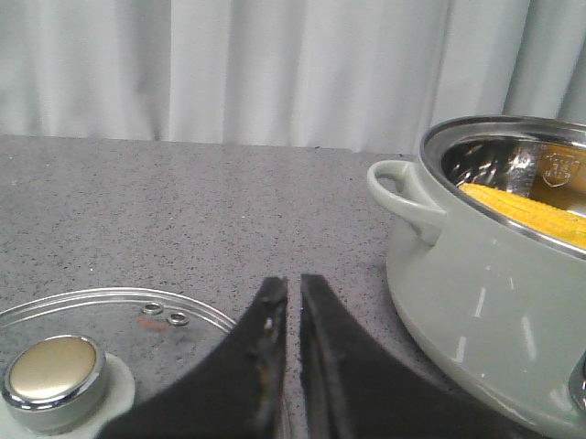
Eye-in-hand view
### distance camera the pot at (485,302)
254 millimetres

### Is the round metal knob at (50,369) less than 100 millimetres out from the lens?
no

### From where the camera is, is the spot at (266,297) the more distant one compared to the spot at (392,59)?
no

### How far from the camera would you say the spot at (539,257) is?
228 millimetres

### More than 200 millimetres between the camera and the spot at (535,160)?
yes

### Which of the spot at (524,133) and the spot at (517,43) is at the greater distance from the camera?
the spot at (517,43)

### how far is the pot at (485,302) from the round metal knob at (50,369) in real life
229 millimetres

### What's the as-the-crow-flies distance from the spot at (524,133) to the spot at (372,152)?
291 millimetres

